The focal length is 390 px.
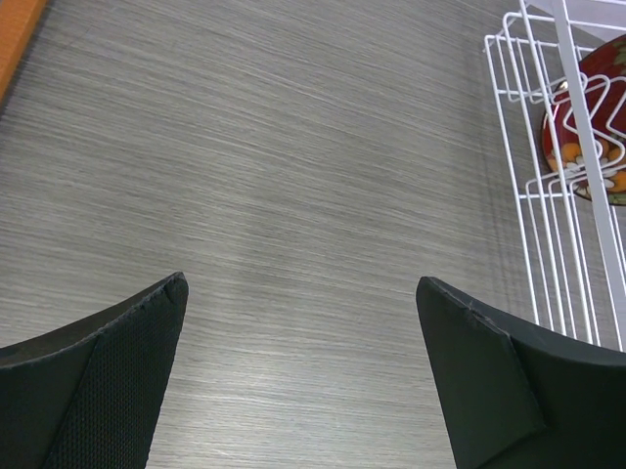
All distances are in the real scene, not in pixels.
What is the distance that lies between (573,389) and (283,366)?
261 millimetres

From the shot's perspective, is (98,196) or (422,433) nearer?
(98,196)

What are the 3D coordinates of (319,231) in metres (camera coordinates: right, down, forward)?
(0.005, -0.005, 0.330)

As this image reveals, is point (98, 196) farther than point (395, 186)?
No

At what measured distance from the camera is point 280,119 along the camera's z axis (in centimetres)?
33.4

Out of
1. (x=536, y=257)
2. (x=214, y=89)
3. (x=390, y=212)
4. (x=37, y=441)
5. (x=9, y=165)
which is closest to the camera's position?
(x=37, y=441)

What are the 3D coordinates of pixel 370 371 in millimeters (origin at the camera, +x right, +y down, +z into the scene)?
(48, 115, 326)

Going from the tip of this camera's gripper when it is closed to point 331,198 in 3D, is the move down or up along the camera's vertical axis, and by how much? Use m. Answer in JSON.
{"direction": "up", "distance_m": 0.051}

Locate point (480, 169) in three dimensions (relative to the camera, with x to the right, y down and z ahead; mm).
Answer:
(172, -69, 394)

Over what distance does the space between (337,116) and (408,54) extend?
4.36 inches

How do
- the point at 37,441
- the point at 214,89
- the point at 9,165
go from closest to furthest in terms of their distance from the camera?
1. the point at 37,441
2. the point at 9,165
3. the point at 214,89

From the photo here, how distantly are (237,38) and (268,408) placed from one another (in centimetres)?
31.0

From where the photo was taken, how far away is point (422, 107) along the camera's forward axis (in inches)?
15.04

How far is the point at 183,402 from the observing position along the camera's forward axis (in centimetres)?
27.9

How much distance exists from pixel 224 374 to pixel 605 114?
16.46 inches

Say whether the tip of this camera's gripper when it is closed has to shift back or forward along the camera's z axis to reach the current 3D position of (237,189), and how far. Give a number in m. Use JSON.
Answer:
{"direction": "forward", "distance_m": 0.164}

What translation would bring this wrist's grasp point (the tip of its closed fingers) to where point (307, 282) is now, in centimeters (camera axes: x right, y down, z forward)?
(-0.2, 2.0, 17.1)

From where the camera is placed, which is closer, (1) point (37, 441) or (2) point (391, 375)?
(1) point (37, 441)

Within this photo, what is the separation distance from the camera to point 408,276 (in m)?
0.35

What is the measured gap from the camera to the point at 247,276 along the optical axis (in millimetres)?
306

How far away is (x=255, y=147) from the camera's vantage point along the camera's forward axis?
32.4 cm

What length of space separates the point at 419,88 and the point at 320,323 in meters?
0.25

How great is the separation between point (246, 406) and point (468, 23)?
1.457ft

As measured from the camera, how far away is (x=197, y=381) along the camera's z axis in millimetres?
284

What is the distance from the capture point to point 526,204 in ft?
1.33

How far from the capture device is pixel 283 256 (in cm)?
31.7

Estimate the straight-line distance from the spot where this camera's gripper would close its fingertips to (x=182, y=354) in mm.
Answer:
178
